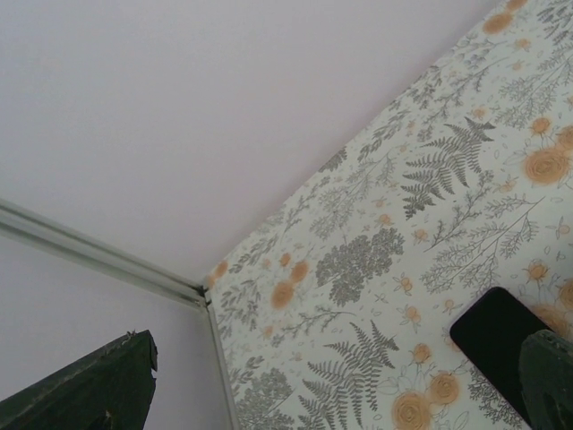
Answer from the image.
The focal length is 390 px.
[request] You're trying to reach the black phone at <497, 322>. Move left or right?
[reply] Right
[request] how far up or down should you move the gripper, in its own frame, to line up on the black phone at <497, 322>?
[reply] Down 17.0 centimetres
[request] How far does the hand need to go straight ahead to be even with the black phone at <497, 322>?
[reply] 21.1 centimetres
